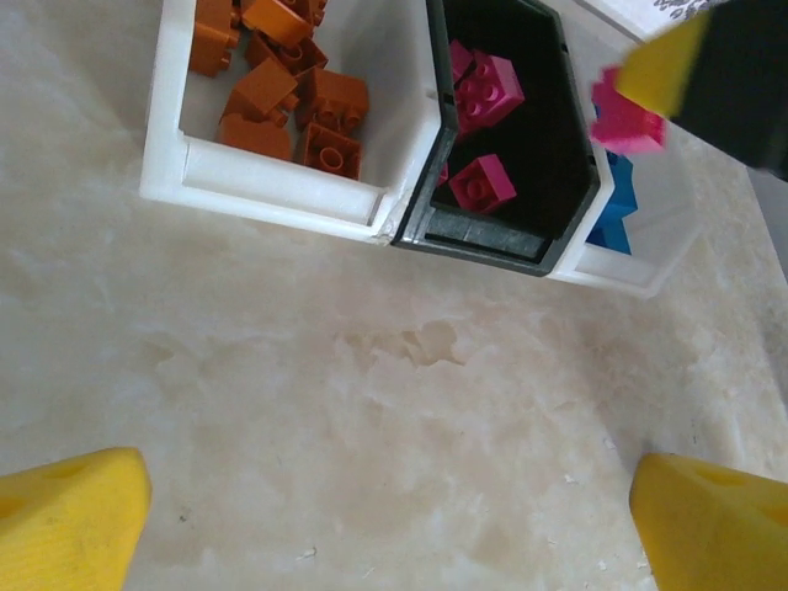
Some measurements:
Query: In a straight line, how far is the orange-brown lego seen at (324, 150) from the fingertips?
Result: 20.2cm
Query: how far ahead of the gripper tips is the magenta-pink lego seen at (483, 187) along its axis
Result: 24.5cm
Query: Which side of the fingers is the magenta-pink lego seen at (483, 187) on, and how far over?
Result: right by 6.0cm
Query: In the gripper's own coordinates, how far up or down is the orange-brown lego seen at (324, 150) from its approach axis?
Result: up by 3.0cm
